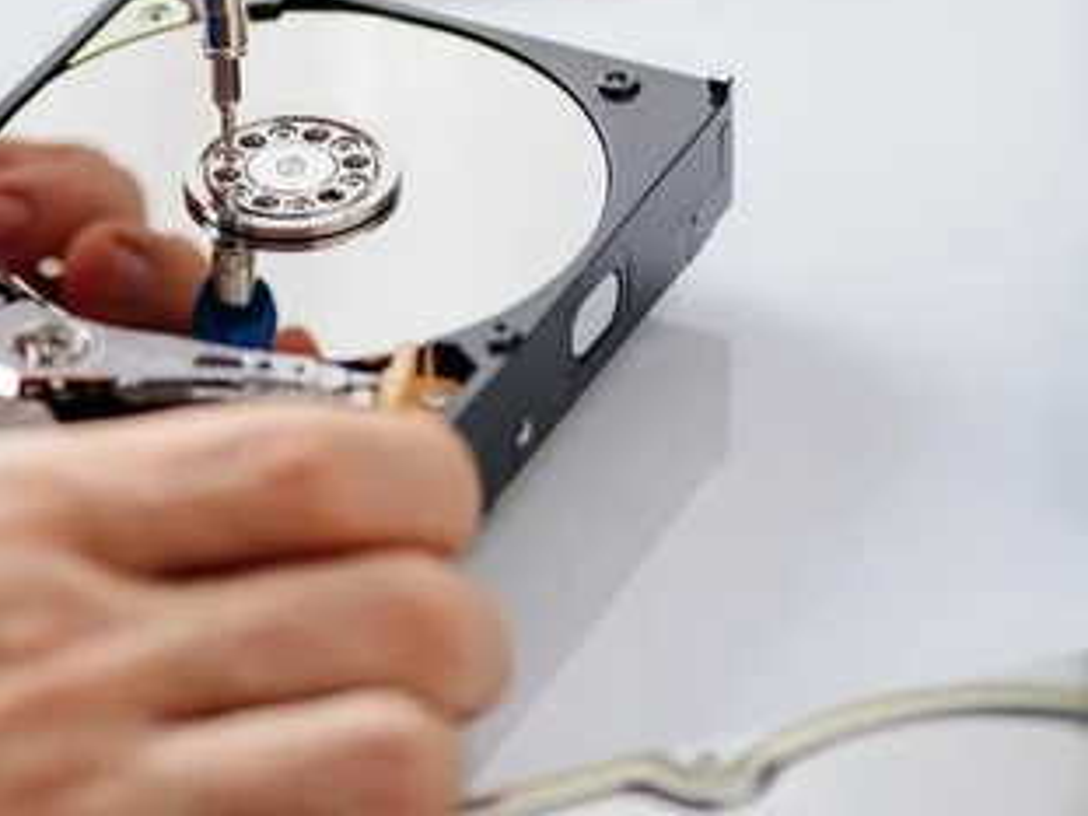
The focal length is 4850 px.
I'd like the distance from the camera to the point at (991, 323).
(A) 2731 millimetres
(B) 733 millimetres
(C) 1415 millimetres
(B)
i need the depth for the point at (414, 204)
(A) 1504 millimetres
(B) 3109 millimetres
(C) 727 millimetres
(D) 6430 millimetres
(C)
Judging from the image, how far is the shiny metal platter @ (407, 187) from the hard drive casing @ (495, 348)?
(A) 53 millimetres
(B) 89 millimetres
(C) 31 millimetres
(D) 18 millimetres
(A)
Give me the range from the camera to the hard disk drive @ (320, 201).
(A) 1325 millimetres
(B) 724 millimetres
(B)
What distance separates the shiny metal platter from the camera?
(A) 731 millimetres
(B) 347 millimetres
(A)
